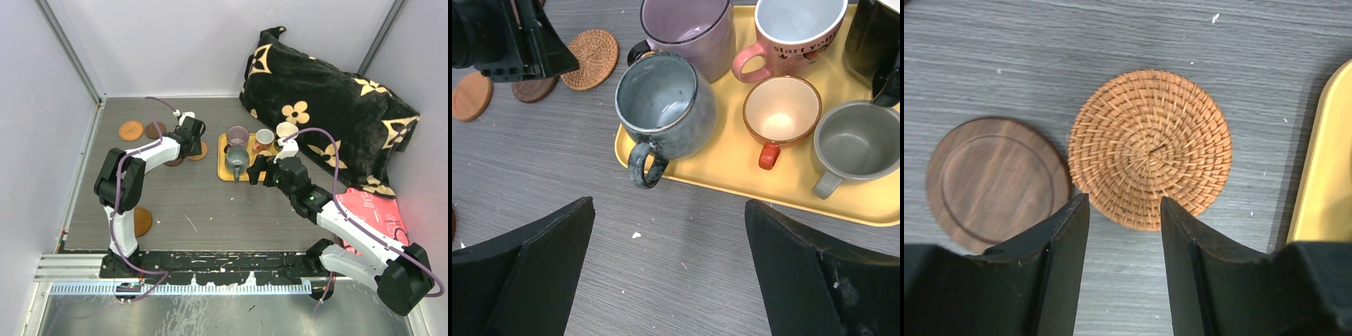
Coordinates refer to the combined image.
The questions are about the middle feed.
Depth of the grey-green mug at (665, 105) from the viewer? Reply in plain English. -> It's 32.4 cm away.
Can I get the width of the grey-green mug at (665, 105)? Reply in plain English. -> Just about 8.8 cm.
